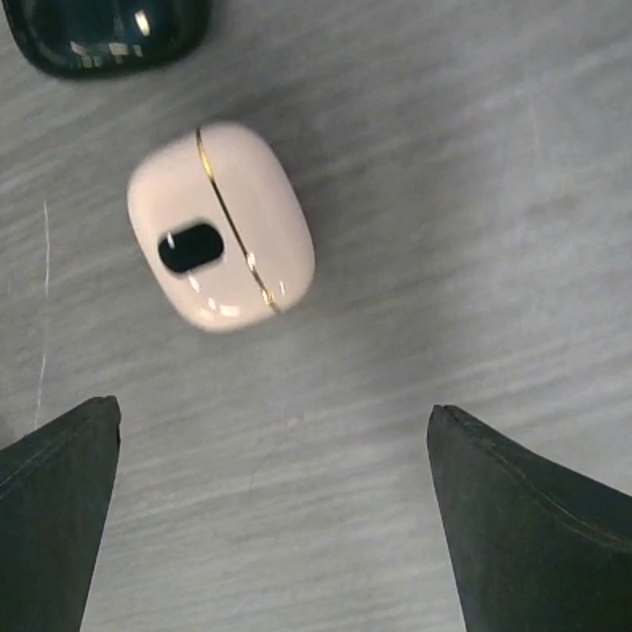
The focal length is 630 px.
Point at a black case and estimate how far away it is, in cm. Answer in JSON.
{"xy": [101, 12], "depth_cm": 14.8}
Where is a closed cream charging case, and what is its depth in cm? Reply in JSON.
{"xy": [220, 223], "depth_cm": 16.3}
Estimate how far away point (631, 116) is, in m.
0.157
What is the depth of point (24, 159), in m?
0.189
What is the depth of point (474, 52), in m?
0.158
